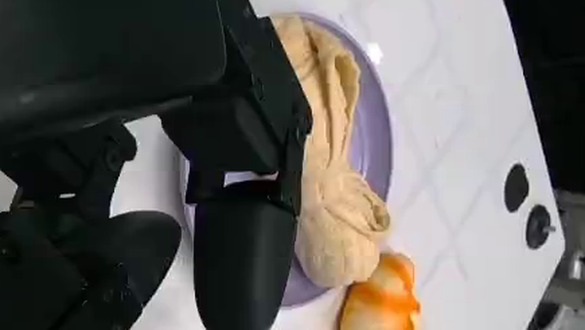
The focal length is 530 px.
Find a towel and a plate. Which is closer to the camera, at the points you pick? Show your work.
Towel: at (344, 217), depth ≈ 35.5 cm
Plate: at (371, 127), depth ≈ 42.2 cm
Comparison: 35.5 < 42.2
Closer to the camera: towel
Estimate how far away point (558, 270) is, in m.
1.826
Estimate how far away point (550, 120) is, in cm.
90.8
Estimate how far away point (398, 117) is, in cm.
46.6
